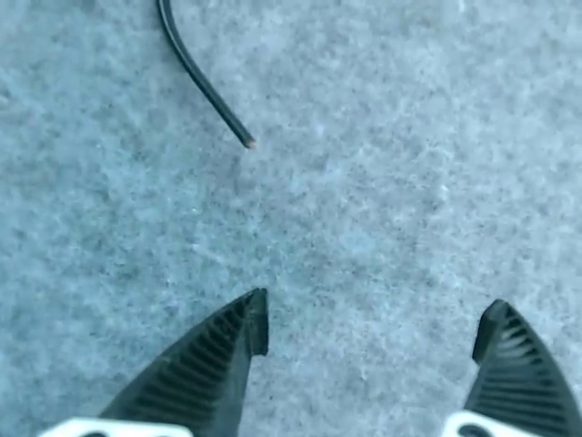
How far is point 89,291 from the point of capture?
12.0 cm

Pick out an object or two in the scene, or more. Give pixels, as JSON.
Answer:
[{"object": "black cord", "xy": [205, 86]}]

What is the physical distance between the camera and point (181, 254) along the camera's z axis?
0.125 meters

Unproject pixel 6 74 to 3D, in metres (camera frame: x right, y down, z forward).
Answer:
(-0.088, -0.043, 0.122)

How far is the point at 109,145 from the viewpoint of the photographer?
12.5cm

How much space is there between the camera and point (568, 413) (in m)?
0.076

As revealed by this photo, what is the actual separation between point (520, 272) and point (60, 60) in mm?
163

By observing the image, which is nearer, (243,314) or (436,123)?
(243,314)

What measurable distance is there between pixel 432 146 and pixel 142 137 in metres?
0.094

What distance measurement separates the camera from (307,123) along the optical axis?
13.4 centimetres

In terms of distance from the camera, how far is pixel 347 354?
0.131m

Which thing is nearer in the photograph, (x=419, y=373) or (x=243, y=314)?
(x=243, y=314)

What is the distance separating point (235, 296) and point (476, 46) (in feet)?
0.393

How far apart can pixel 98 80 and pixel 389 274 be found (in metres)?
0.110

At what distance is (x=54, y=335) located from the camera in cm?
11.8

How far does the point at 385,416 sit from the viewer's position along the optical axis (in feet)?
0.428

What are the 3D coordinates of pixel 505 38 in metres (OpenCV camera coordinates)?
(0.074, -0.065, 0.148)
